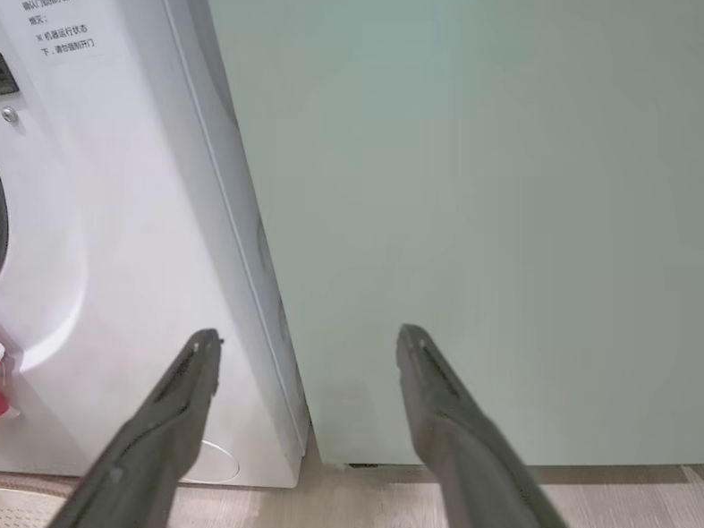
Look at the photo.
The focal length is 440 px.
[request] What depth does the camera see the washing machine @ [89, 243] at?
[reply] 28 centimetres
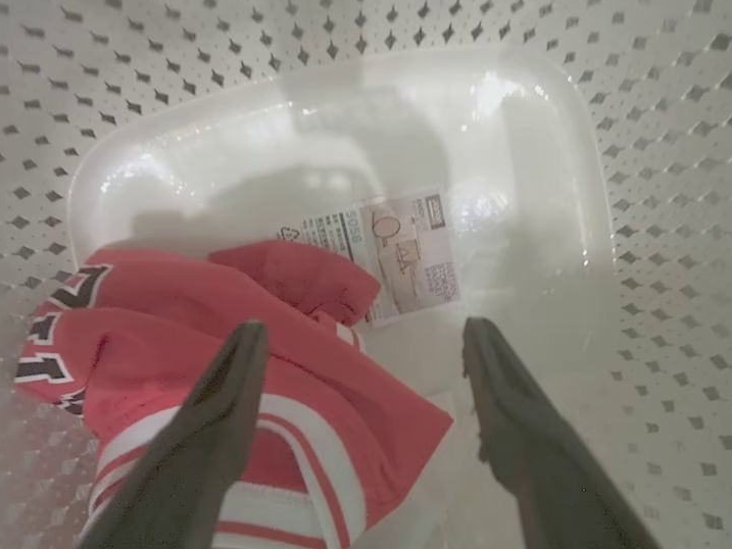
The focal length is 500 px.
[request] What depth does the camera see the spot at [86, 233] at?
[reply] 26 centimetres
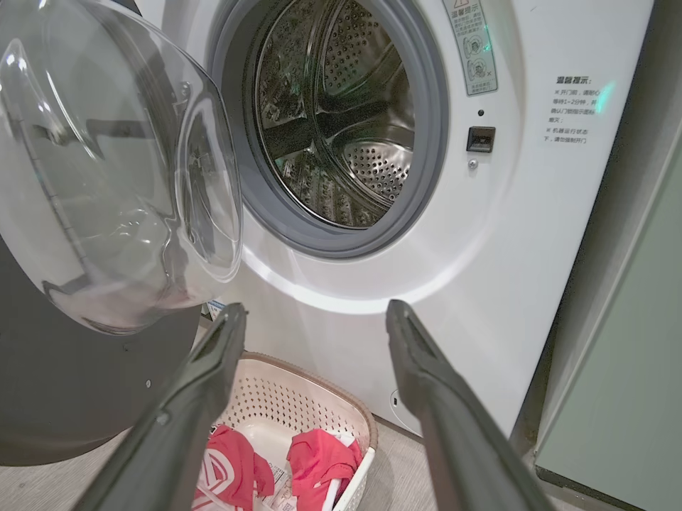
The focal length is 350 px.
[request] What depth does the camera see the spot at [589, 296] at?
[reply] 35 centimetres
